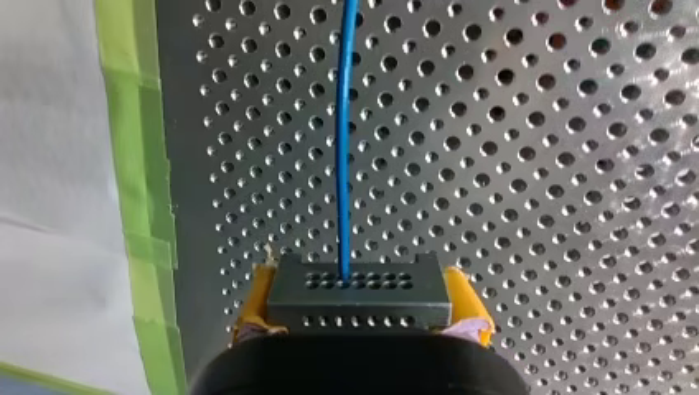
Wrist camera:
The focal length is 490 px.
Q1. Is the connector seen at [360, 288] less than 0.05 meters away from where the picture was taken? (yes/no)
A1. no

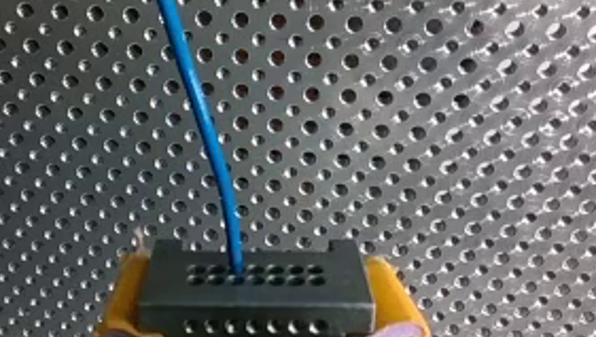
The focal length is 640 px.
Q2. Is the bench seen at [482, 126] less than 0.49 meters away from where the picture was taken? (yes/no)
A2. yes

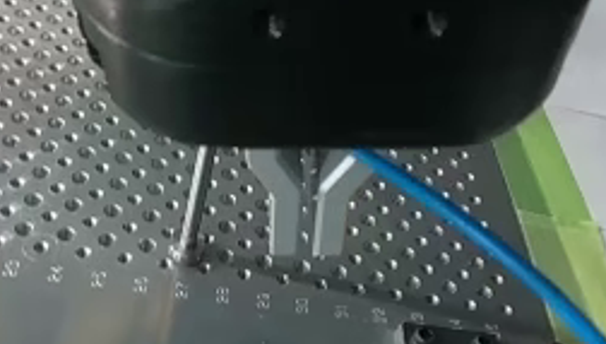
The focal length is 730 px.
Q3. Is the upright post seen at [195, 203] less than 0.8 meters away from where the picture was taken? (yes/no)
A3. yes

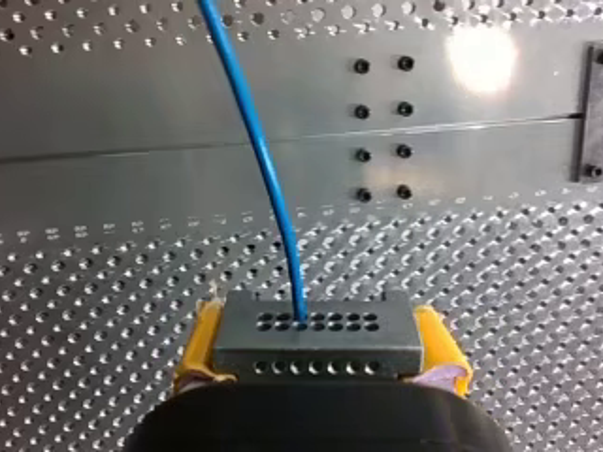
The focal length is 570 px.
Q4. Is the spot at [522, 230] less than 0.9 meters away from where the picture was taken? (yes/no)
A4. yes

